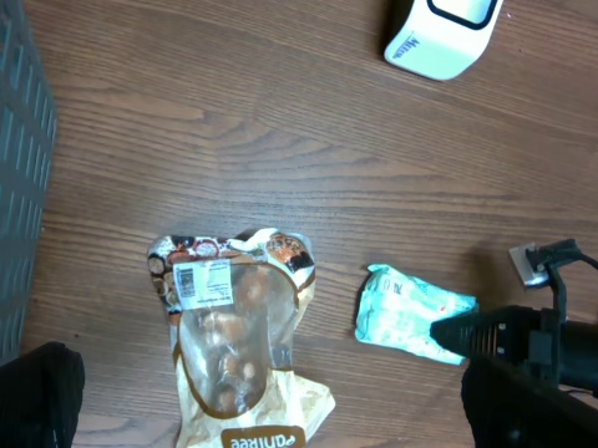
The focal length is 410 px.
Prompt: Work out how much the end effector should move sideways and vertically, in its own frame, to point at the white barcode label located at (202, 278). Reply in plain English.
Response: The alignment correction needed for the white barcode label located at (202, 278) in the gripper's frame is 5.7 cm to the left and 11.8 cm down.

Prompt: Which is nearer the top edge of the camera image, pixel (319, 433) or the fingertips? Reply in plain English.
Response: The fingertips are closer to the top edge than pixel (319, 433).

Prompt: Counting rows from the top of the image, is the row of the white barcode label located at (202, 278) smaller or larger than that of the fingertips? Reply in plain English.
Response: The row number is smaller for the white barcode label located at (202, 278).

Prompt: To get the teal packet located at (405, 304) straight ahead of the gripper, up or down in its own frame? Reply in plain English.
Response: For pointing at the teal packet located at (405, 304), the required vertical shift in the gripper frame is down.

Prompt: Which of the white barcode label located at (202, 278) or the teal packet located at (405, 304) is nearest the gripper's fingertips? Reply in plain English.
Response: Comparing distances from the fingertips to the white barcode label located at (202, 278) and to the teal packet located at (405, 304), the shorter one belongs to the white barcode label.

